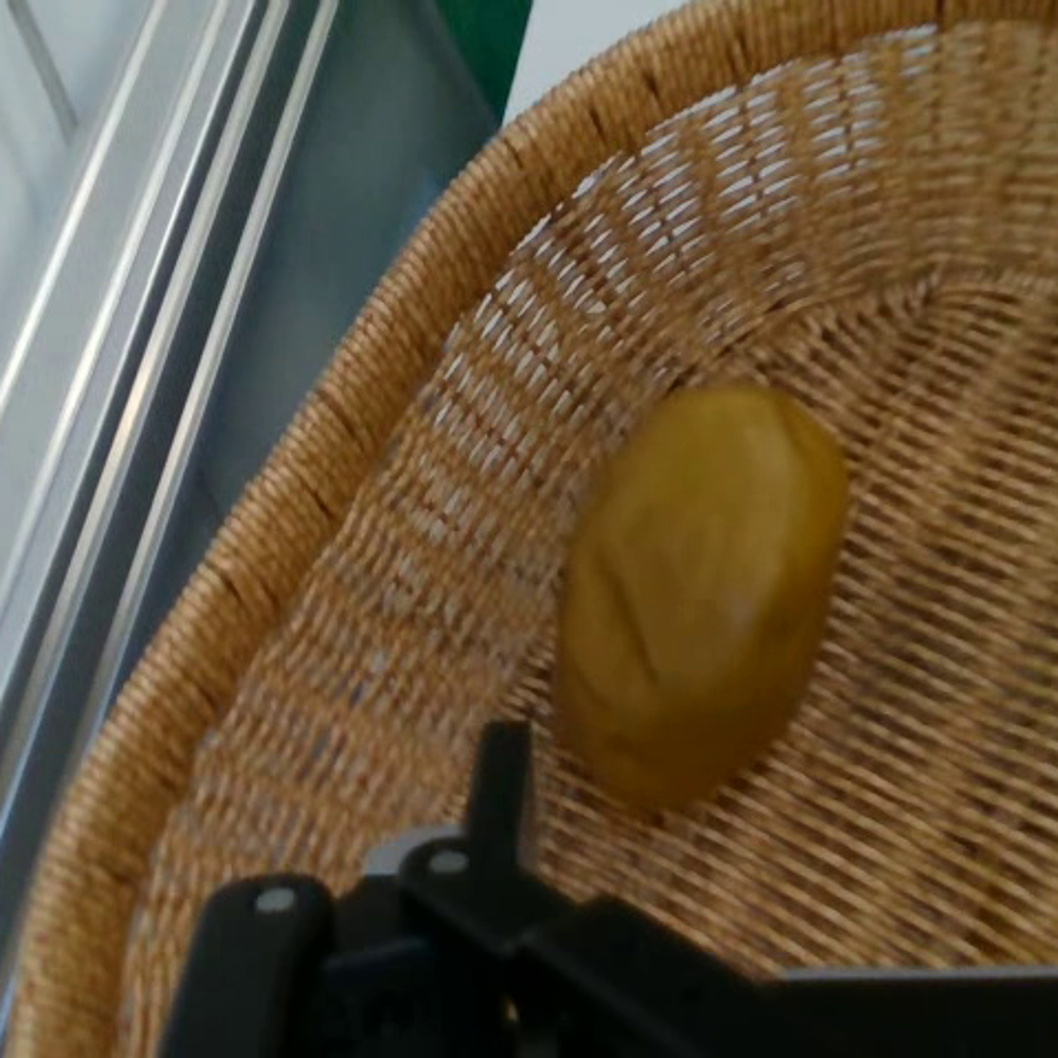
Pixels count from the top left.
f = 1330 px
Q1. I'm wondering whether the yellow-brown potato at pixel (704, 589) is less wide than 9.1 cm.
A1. yep

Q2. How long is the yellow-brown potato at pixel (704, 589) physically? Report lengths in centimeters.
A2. approximately 9.1 cm

